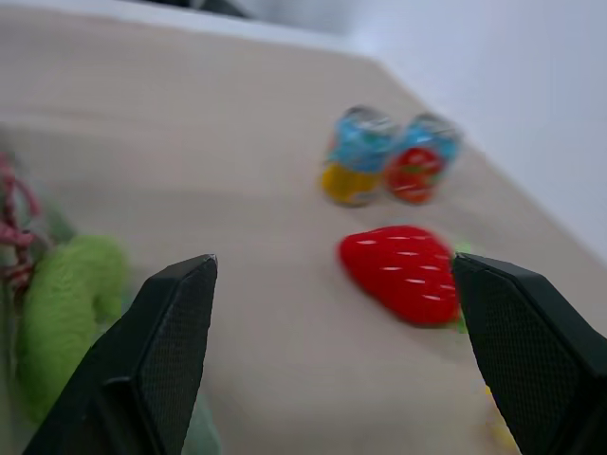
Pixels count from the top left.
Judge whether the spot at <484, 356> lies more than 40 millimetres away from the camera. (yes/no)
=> Yes.
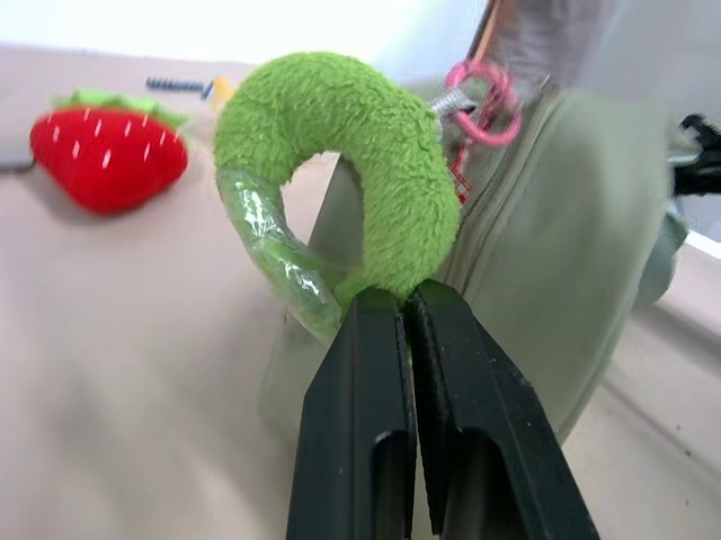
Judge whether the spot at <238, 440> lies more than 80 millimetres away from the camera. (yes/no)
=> Yes.
